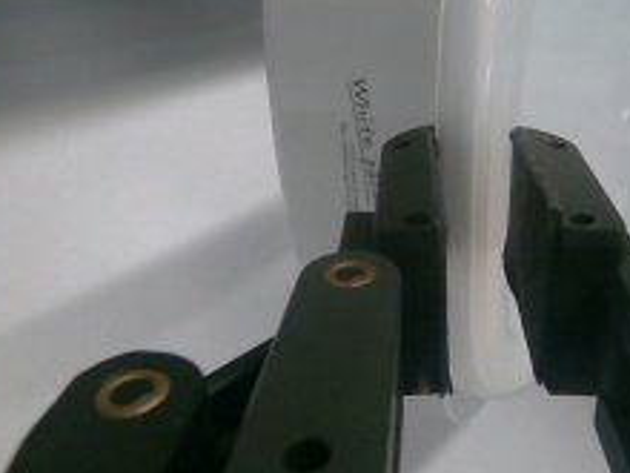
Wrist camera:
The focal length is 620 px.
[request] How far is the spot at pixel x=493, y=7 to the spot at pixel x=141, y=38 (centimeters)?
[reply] 18.8
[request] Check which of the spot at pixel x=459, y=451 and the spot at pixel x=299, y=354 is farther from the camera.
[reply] spot at pixel x=459, y=451
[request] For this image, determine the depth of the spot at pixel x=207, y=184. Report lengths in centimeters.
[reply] 24.5
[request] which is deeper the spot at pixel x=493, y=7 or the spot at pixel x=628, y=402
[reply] spot at pixel x=493, y=7
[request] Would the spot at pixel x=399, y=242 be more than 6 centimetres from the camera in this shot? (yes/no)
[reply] Yes
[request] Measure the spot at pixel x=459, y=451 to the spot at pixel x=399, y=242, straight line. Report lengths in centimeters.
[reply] 19.9
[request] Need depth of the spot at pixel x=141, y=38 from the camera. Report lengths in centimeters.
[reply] 25.5
